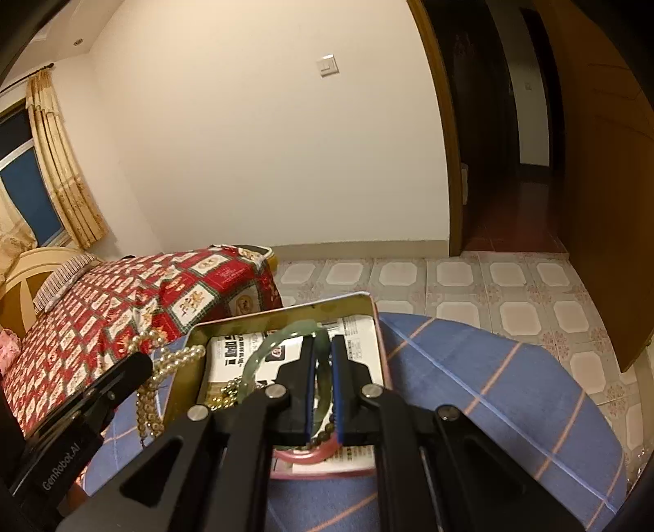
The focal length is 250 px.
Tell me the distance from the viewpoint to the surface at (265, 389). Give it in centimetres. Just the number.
7.7
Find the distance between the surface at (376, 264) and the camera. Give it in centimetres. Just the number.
136.4
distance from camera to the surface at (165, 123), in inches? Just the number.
46.9
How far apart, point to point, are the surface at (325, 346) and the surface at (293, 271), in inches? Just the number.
56.0
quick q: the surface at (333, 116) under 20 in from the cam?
Nope
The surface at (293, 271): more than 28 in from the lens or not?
Yep
